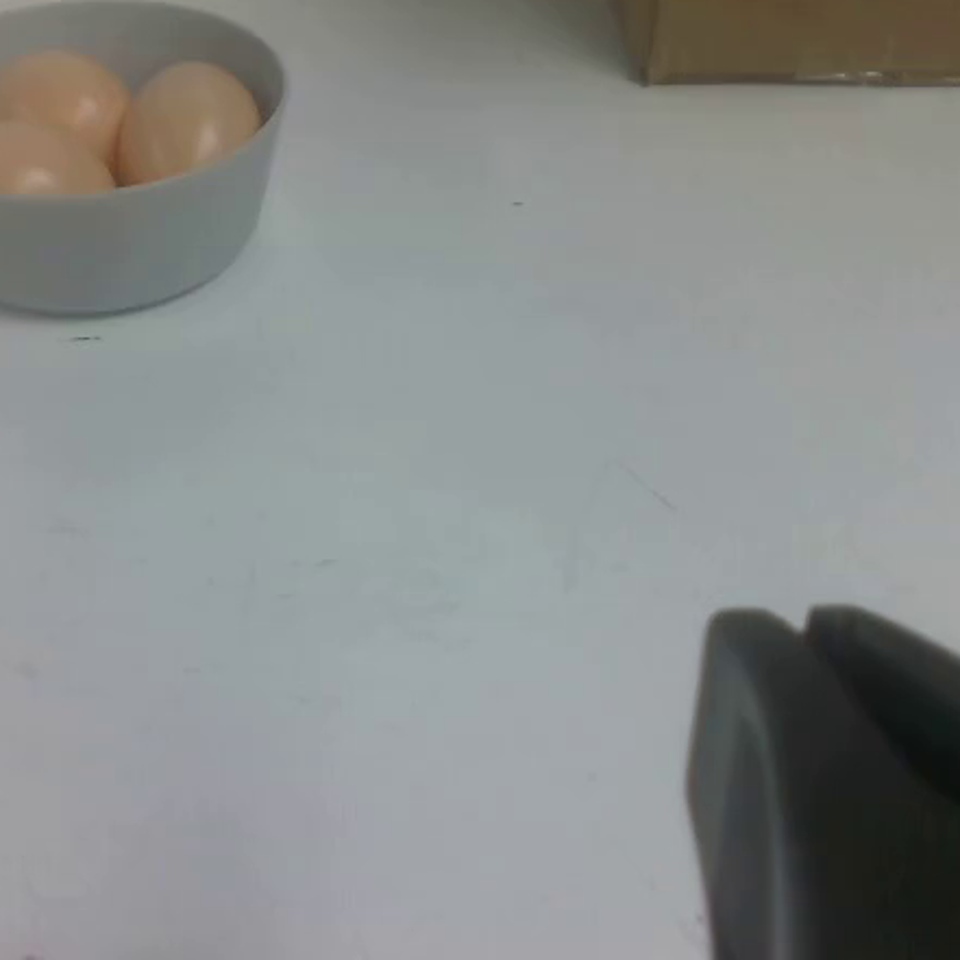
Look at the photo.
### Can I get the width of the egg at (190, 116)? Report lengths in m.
Somewhere near 0.040 m.

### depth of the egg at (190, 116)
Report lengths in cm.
36.9 cm from the camera.

